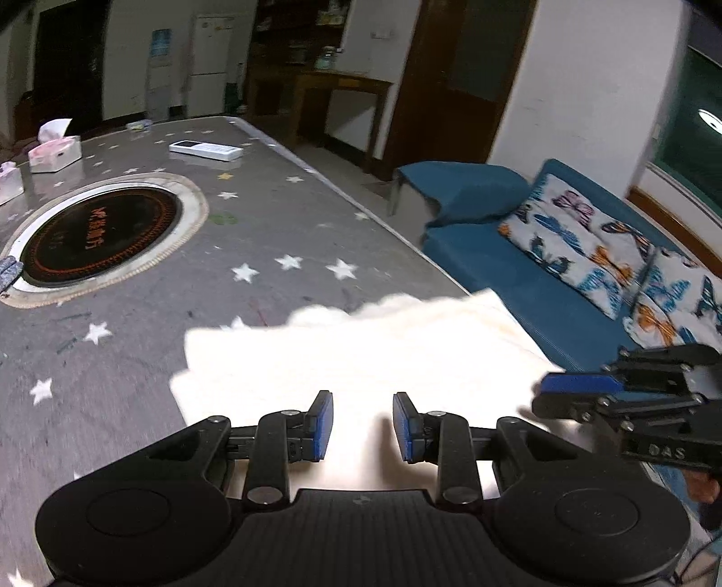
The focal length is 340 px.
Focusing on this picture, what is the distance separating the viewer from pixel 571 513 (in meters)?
0.05

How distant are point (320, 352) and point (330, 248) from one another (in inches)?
6.47

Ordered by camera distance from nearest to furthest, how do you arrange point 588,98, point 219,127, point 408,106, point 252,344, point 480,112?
point 252,344 < point 219,127 < point 588,98 < point 480,112 < point 408,106

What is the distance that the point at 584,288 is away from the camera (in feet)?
3.47

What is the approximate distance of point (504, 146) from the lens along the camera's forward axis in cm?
156.6

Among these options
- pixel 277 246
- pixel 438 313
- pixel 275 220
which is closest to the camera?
pixel 438 313

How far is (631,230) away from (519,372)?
4.479 feet

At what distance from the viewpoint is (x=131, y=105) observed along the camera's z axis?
114.96 inches

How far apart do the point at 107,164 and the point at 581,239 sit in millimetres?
1547

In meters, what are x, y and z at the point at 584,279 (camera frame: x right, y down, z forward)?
(0.841, -0.144, 1.068)

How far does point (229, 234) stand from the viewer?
0.33 metres

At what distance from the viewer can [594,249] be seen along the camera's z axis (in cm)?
111.9

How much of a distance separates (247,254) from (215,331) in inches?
4.66

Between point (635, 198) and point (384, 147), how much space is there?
175.9 centimetres

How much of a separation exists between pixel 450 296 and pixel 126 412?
29.6 centimetres

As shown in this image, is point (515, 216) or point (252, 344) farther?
point (515, 216)

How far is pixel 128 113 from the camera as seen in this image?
9.703ft

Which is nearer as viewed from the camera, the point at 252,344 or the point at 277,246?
the point at 252,344

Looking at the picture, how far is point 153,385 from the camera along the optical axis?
187 millimetres

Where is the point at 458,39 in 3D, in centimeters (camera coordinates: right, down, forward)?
(65.5, -191.3, 163.6)

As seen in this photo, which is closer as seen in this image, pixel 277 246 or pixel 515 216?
pixel 277 246

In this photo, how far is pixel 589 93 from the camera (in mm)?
1064

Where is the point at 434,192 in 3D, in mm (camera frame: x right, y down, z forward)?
(242, -424, 1065)
